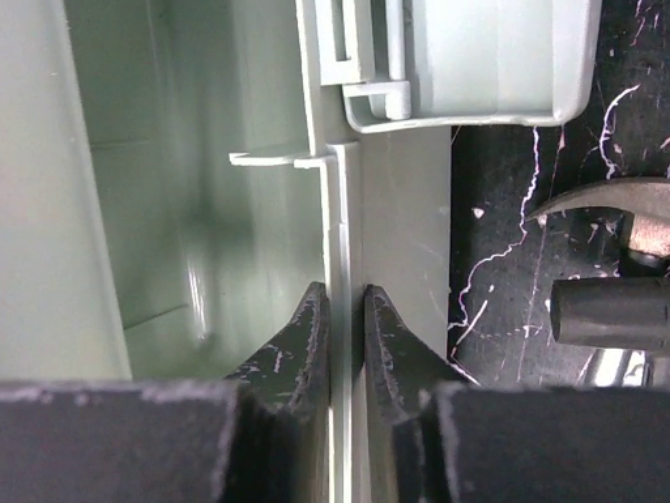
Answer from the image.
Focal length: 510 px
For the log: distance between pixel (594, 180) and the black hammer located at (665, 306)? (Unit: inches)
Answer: 2.1 inches.
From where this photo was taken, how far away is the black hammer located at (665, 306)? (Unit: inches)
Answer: 5.9 inches.
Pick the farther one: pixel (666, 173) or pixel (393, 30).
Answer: Pixel (666, 173).
